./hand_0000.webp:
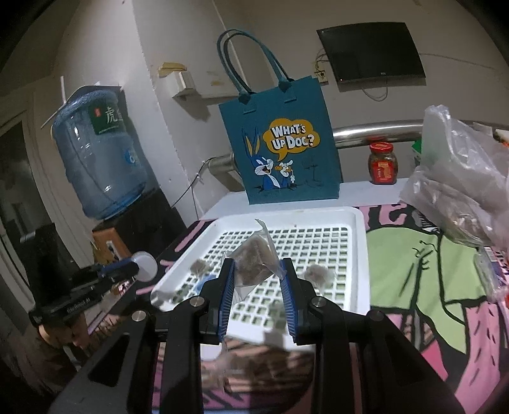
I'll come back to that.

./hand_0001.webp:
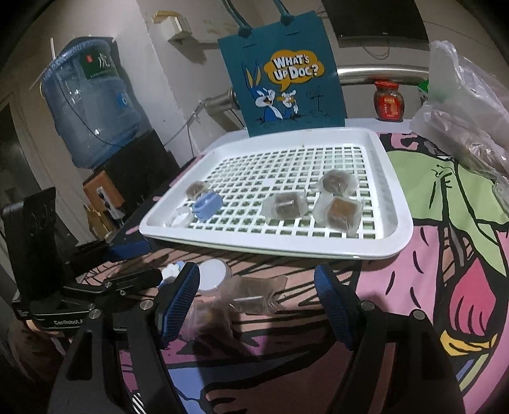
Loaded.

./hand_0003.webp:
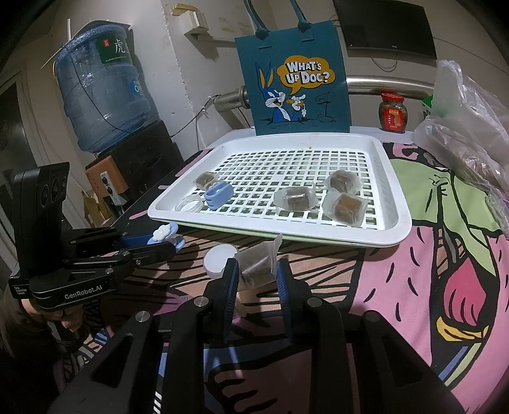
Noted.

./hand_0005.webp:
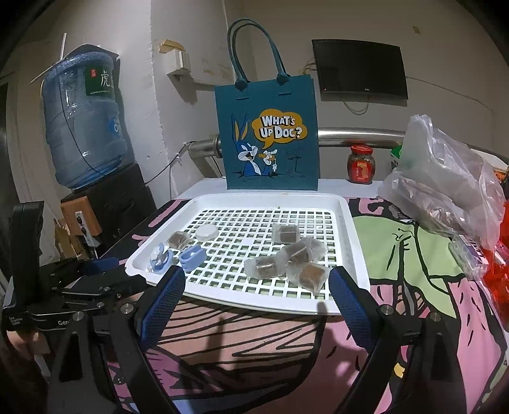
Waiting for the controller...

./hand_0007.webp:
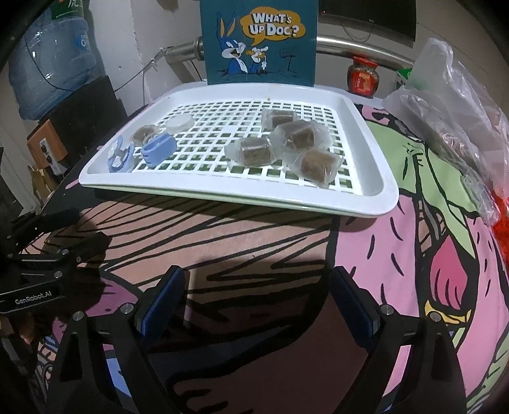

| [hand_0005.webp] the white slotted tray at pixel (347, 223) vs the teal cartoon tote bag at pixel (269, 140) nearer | The white slotted tray. |
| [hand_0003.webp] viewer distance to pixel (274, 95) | 17.1 inches. |
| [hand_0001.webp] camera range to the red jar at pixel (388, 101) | 12.8 inches. |
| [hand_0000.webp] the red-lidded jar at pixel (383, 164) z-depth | 15.4 inches. |
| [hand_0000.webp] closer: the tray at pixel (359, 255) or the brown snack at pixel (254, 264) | The brown snack. |
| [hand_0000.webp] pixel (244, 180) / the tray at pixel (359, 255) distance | 15.2 inches. |
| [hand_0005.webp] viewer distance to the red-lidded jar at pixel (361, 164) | 17.9 inches. |
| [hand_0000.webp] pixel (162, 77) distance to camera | 18.4 inches. |
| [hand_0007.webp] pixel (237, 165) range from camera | 6.7 inches. |
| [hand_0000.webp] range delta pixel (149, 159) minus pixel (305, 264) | 12.8 inches. |
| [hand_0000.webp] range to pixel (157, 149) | 22.3 inches. |
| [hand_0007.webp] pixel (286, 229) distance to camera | 5.6 inches. |
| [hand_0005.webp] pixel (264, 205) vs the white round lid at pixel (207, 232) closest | The white round lid at pixel (207, 232). |
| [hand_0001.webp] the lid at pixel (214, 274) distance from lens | 6.8 inches. |
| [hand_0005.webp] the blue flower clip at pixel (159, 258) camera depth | 9.3 inches. |
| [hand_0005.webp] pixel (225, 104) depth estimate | 17.7 inches. |
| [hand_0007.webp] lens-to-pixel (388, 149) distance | 8.1 inches. |
